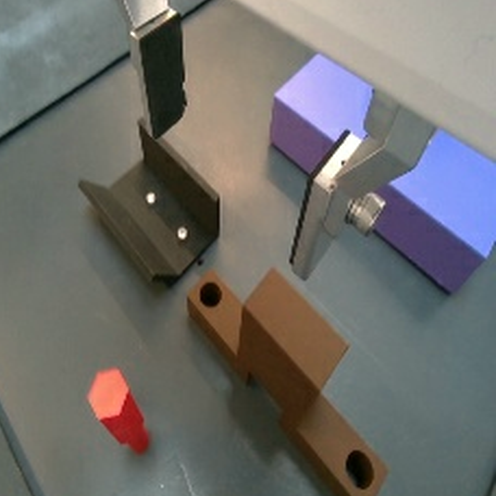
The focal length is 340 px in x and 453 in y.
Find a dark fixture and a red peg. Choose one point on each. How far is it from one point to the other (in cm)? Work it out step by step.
Dark fixture: pixel (153, 218), depth ≈ 36.3 cm
Red peg: pixel (120, 410), depth ≈ 19.0 cm
Gap across the image ≈ 9.3 cm
Depth gap = 36.3 - 19.0 = 17.3 cm
Straight-line distance = √(gap across the image² + depth gap²) = √(9.3² + 17.3²) = 19.6 cm
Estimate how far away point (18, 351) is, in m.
0.307
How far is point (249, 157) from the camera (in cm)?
40.9
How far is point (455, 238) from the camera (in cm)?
29.4
